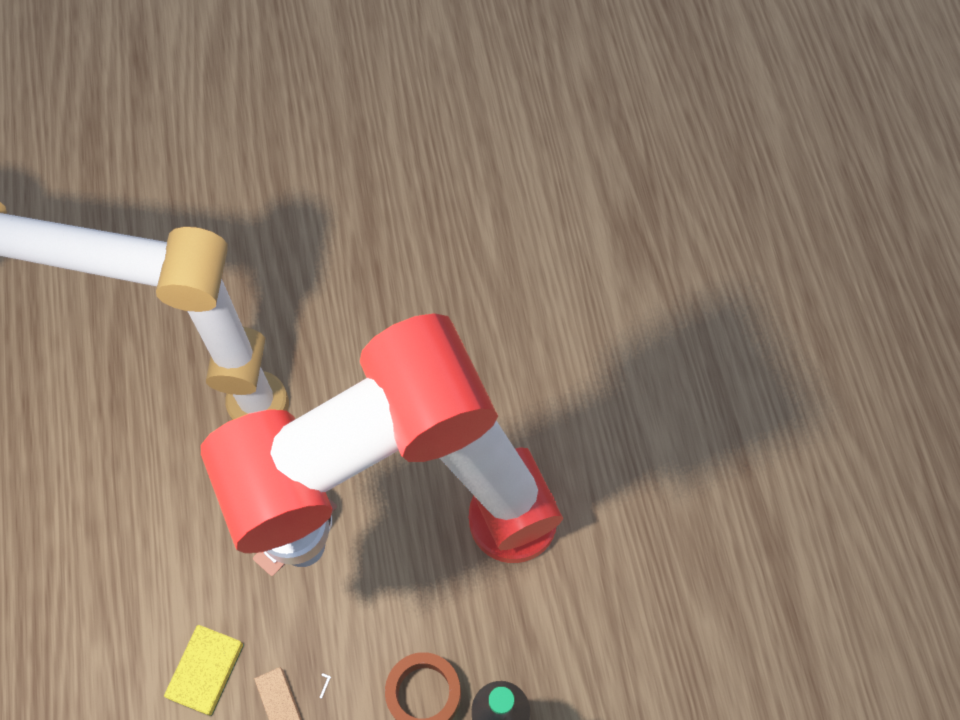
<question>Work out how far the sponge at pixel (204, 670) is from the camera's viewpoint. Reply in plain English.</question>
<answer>The depth of the sponge at pixel (204, 670) is 1.63 m.</answer>
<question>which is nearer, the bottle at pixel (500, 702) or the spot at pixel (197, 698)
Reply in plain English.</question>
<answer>Of the two, the bottle at pixel (500, 702) and the spot at pixel (197, 698), the one nearest the camera is the bottle at pixel (500, 702).</answer>
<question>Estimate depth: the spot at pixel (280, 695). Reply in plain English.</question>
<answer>The distance between the camera and the spot at pixel (280, 695) comes out to 1.61 m.</answer>
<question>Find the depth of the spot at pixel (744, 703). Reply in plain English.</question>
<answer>The spot at pixel (744, 703) lies at roughly 1.63 m from the camera.</answer>
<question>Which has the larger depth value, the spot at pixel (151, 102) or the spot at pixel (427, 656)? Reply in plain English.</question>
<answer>Seen from the camera, of the spot at pixel (151, 102) and the spot at pixel (427, 656) the further one is the spot at pixel (151, 102).</answer>
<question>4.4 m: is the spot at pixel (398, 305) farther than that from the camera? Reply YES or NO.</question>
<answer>NO</answer>
